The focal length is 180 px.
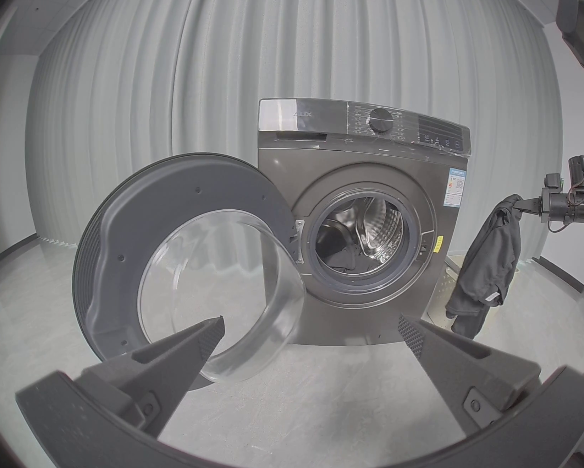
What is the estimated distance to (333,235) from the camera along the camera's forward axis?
2.777ft

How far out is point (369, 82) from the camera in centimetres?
75.8

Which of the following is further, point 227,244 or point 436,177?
point 436,177

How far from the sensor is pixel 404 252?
0.52 m

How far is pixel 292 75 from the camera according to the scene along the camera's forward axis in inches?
30.67

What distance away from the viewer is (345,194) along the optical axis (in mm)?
458

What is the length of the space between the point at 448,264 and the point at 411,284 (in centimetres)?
30.7

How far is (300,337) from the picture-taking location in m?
0.68

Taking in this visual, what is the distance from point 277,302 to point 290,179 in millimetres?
300

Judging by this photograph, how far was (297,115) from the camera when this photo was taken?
1.274 ft

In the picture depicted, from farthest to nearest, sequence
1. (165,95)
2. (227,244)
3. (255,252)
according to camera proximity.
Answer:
(165,95)
(255,252)
(227,244)

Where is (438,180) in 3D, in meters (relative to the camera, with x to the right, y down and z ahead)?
(0.401, -0.146, 0.403)

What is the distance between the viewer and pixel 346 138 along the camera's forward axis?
15.56 inches

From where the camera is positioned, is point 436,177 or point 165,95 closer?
point 436,177

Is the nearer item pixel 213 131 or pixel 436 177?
pixel 436 177

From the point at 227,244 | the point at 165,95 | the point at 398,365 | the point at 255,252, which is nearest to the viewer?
the point at 227,244

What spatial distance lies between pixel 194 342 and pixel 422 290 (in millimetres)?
702

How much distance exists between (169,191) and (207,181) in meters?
0.06

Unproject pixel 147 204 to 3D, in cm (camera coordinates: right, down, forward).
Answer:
(-17.3, -3.3, 18.7)

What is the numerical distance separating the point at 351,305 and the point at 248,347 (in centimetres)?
36.7

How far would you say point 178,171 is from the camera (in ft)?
0.69

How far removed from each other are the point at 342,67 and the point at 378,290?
3.553 feet

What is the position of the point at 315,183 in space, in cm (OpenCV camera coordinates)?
(6.0, -13.0, 45.9)
